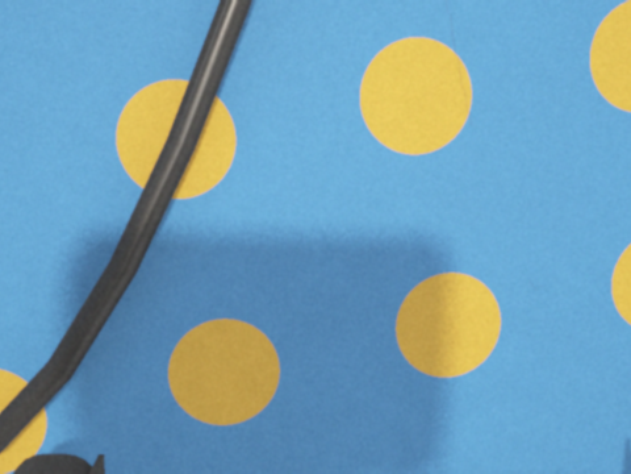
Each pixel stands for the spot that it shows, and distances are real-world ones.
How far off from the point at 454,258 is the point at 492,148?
0.071ft

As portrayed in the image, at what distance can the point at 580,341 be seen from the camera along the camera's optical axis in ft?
0.437

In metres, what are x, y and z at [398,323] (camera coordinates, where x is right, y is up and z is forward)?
(0.016, -0.016, 0.127)

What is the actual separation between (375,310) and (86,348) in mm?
53

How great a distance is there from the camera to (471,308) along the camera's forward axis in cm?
12.9

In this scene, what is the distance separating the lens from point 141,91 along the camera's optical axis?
0.114m

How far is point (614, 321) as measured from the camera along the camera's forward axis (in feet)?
0.439

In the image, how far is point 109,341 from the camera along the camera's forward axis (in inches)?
4.72

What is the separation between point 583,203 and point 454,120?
0.030 metres

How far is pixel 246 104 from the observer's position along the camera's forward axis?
0.117m

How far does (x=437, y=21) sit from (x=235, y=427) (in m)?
0.083

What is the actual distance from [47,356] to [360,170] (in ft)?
0.216

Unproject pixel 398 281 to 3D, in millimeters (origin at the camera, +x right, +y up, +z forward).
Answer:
(16, -8, 126)

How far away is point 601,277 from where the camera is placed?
0.132 meters

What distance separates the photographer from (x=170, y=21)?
113 mm

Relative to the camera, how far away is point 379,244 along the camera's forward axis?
12.4 centimetres

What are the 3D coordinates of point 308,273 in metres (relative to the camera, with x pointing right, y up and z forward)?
(-0.001, -0.007, 0.123)

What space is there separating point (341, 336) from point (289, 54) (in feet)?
0.172
